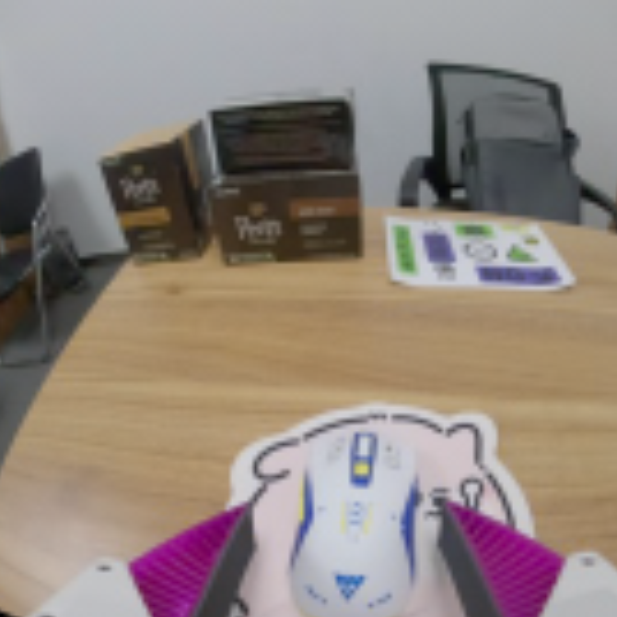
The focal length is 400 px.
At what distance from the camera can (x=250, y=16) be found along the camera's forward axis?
120.7 centimetres

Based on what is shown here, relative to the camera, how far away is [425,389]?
0.933ft

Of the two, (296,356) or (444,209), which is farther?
(444,209)

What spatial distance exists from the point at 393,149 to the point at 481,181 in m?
0.653

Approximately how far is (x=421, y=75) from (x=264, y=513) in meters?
1.523

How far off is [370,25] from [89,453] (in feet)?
4.989

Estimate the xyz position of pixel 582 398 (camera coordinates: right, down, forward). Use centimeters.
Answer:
(21.3, 6.5, 25.6)

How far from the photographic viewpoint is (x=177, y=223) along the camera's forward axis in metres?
0.435

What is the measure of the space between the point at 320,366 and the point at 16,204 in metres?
1.868

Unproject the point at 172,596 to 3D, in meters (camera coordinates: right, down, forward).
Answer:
(-0.039, 0.076, 0.084)

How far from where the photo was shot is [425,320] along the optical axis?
343 millimetres

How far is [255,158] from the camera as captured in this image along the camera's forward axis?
0.377 metres

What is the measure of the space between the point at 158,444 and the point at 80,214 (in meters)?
2.044

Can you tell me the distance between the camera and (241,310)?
1.249ft

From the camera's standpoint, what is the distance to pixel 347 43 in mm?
1248

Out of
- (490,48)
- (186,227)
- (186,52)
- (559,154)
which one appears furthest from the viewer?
(186,52)

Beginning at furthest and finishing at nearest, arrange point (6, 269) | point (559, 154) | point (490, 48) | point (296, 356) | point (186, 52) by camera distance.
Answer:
1. point (6, 269)
2. point (186, 52)
3. point (490, 48)
4. point (559, 154)
5. point (296, 356)

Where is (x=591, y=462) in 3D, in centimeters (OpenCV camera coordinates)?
(19.6, 10.2, 21.3)

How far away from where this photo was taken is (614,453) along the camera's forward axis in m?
0.213

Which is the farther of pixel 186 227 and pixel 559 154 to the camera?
pixel 559 154

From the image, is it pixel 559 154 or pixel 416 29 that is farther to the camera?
pixel 416 29

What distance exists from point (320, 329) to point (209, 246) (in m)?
0.214

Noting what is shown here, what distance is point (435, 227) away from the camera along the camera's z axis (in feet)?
1.521
